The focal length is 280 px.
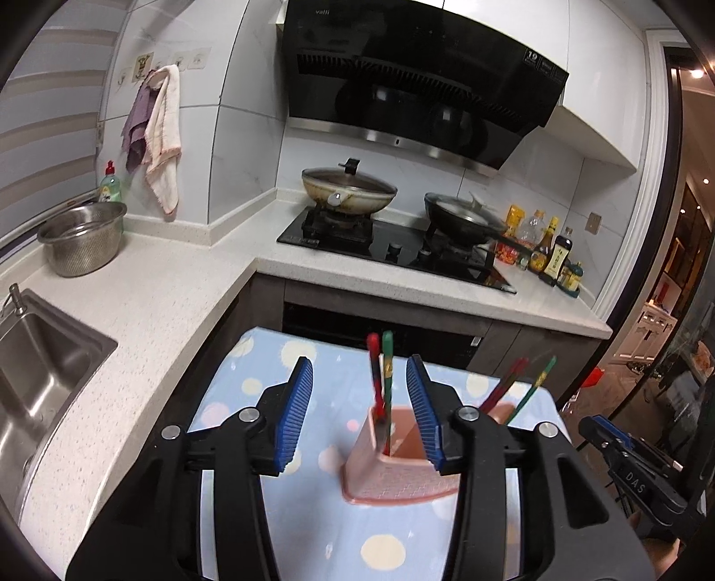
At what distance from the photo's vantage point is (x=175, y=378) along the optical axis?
0.317 m

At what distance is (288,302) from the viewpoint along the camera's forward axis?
0.718m

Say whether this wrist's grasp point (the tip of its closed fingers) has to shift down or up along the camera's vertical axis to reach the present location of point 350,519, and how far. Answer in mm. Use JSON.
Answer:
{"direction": "down", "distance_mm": 242}

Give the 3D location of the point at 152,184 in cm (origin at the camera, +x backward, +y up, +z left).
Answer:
(-52.0, 26.9, 52.7)

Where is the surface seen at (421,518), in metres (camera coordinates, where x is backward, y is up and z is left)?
(-0.256, -0.295, -0.082)

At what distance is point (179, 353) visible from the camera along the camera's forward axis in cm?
33.1

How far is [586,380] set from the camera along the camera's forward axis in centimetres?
101.4

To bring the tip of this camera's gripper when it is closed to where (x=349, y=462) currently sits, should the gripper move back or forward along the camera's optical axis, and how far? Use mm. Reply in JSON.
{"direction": "forward", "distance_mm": 147}

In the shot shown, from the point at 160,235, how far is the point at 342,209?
0.547m

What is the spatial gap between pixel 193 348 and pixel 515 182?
135.7 centimetres

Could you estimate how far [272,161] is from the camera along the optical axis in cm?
98.2

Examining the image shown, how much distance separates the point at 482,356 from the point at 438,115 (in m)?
0.863

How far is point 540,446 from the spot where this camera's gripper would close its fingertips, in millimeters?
91

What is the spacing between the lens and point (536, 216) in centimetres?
106.2

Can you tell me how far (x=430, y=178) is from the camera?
109.0 cm

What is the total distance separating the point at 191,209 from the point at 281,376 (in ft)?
1.594

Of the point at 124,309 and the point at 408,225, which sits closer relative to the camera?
the point at 124,309

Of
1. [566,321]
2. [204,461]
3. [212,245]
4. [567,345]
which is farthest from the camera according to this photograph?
[567,345]

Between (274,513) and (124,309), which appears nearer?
(274,513)

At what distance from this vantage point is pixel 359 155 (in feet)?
3.459

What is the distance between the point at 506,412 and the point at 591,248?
1.168 m

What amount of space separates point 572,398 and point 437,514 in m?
1.400

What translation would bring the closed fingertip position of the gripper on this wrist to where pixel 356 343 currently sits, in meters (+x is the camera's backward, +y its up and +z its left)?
(-0.655, -0.121, 0.004)

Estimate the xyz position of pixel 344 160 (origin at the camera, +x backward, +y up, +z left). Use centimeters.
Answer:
(-106.6, 54.3, 5.7)

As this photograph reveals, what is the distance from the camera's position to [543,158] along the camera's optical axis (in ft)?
3.256

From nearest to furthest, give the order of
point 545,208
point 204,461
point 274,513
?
point 204,461 → point 274,513 → point 545,208
